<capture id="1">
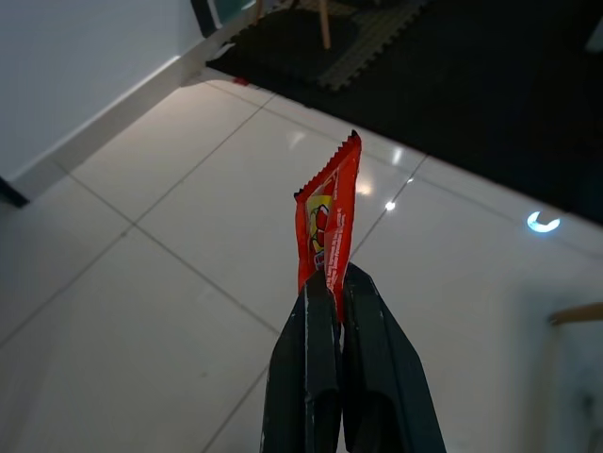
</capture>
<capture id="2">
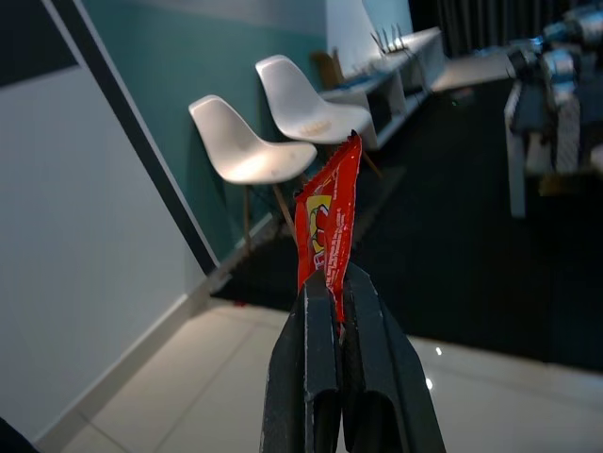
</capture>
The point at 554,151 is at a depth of 104 cm.
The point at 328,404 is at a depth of 7 cm.
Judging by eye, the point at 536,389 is 91 cm from the camera.
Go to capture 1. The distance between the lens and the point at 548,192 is 95 cm.
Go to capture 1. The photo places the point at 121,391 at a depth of 82 cm.
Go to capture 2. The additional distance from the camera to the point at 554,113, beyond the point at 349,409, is 100 cm.
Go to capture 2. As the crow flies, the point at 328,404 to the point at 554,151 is 122 cm.
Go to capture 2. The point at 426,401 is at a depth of 7 cm.
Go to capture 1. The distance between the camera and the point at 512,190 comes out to 97 cm.
